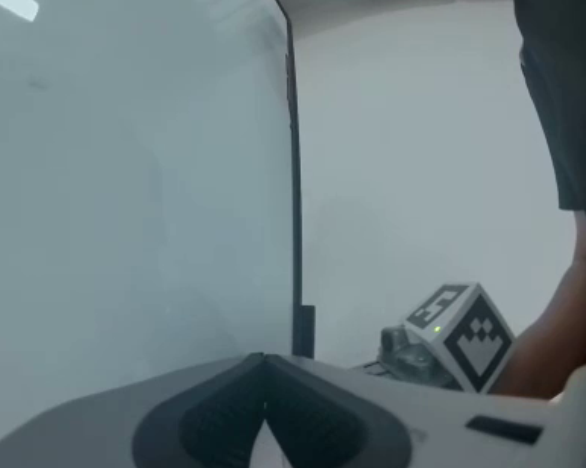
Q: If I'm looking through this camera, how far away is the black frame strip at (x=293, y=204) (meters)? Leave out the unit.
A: 0.293
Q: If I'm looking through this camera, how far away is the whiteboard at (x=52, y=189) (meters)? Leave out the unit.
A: 0.063
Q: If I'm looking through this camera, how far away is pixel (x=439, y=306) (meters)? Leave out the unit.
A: 0.168
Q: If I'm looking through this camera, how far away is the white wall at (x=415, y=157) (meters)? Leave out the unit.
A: 0.801
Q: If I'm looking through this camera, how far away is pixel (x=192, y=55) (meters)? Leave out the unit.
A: 0.145
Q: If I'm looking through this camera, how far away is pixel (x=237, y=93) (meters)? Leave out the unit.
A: 0.202
